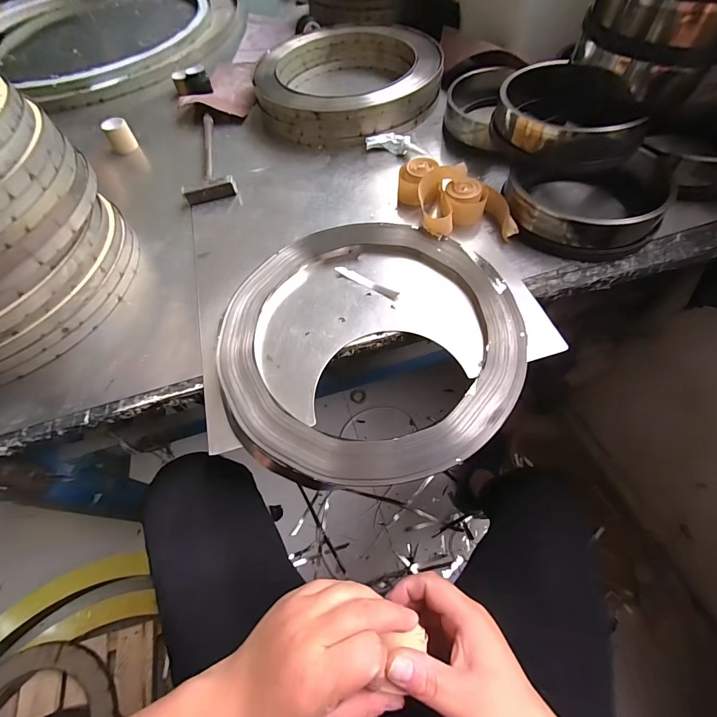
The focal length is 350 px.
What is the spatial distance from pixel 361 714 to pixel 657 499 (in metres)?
0.97

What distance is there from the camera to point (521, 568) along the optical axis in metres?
0.46

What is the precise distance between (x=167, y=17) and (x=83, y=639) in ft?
5.03

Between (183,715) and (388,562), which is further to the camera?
(388,562)

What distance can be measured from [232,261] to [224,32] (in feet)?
2.48

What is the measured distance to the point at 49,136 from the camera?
1.179 ft

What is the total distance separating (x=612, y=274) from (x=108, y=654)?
1.21 m

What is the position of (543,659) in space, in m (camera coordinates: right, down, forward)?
(0.210, 0.342, 0.402)

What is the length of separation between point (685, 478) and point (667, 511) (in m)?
0.11

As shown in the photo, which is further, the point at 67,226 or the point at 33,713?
the point at 33,713

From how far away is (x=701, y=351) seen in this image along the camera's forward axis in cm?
71.8

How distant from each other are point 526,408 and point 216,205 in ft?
3.04

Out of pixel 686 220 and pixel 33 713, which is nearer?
pixel 686 220

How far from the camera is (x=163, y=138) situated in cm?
64.2

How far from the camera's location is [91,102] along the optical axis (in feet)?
2.31

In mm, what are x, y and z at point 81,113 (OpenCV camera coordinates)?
(-537, -474, 686)

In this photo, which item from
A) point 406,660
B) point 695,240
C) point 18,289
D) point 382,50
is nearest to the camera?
point 406,660

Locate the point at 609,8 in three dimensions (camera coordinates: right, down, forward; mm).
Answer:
(274, -381, 386)

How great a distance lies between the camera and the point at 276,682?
20.7 cm

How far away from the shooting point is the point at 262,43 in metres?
0.81

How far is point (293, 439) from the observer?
0.32 meters

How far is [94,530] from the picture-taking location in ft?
3.73

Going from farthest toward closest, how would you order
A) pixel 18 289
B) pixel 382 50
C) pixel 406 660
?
pixel 382 50 → pixel 18 289 → pixel 406 660
